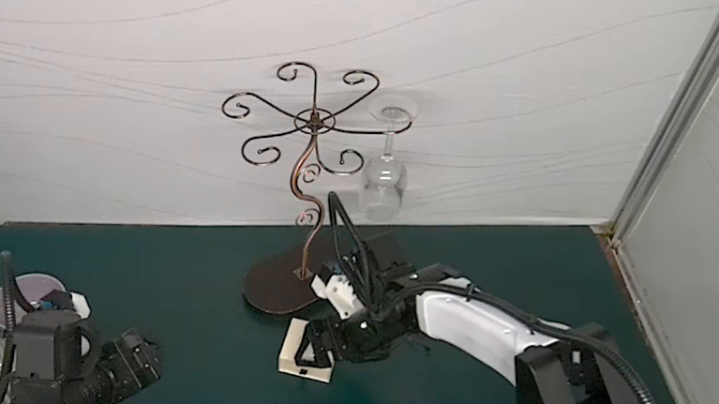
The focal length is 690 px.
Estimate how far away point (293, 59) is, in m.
1.014
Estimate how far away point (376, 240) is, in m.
0.869
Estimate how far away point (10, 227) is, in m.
1.248
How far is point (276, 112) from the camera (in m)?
0.951
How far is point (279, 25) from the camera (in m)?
0.982
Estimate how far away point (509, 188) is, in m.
1.209
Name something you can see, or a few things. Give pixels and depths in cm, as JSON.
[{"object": "bronze scroll stand rod", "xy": [318, 225], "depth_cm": 108.4}, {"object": "clear wine glass", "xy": [384, 179], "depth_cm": 98.3}]
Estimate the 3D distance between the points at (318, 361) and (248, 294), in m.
0.241
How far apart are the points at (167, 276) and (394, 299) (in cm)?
43.8
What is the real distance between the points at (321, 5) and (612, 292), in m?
0.691
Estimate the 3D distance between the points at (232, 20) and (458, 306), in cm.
53.0
